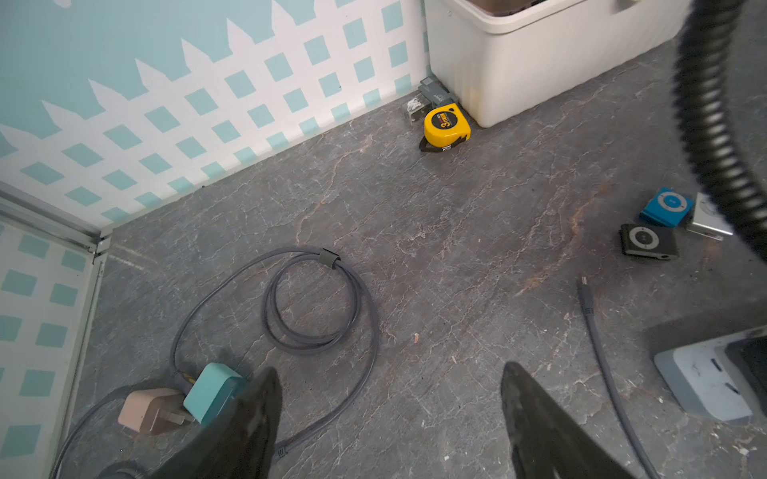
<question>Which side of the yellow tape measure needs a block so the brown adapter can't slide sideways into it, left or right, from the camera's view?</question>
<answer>Left.</answer>
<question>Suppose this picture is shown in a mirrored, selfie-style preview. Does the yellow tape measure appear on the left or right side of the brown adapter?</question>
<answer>Left.</answer>
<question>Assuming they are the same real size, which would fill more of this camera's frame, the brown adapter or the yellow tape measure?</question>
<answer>The brown adapter.</answer>
